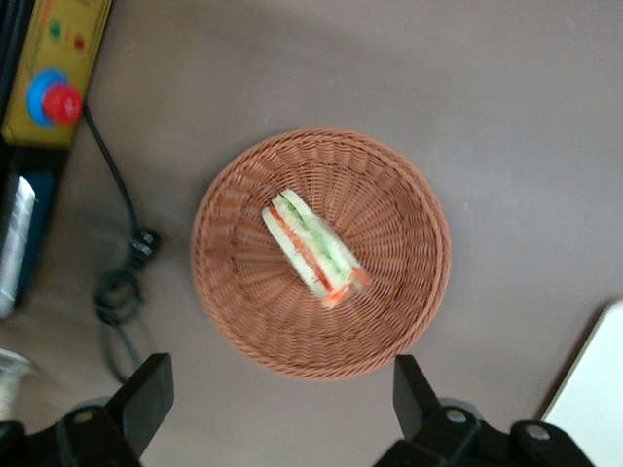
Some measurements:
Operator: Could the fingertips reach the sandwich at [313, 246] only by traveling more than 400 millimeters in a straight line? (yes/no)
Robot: No
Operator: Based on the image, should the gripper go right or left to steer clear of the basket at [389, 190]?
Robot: left
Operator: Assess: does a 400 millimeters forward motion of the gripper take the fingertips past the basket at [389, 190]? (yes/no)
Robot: Yes
